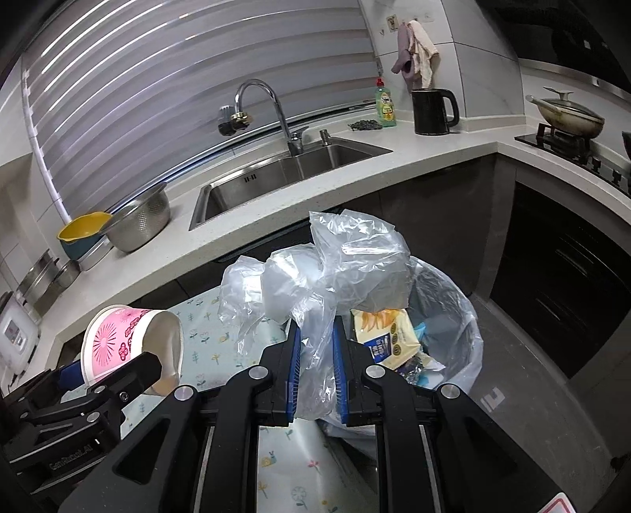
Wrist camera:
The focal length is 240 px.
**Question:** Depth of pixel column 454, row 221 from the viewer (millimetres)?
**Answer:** 700 mm

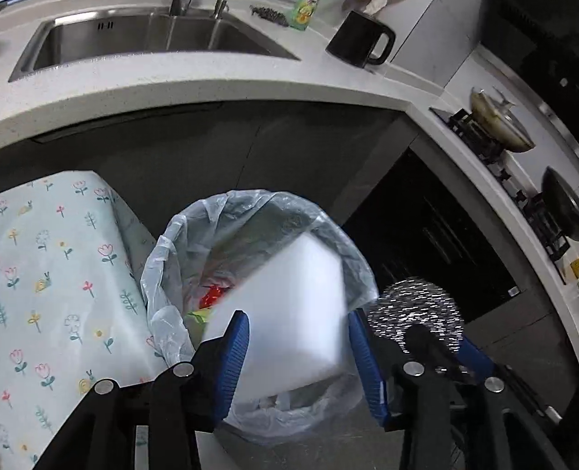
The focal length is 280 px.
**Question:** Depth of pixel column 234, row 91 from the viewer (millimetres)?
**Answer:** 386 mm

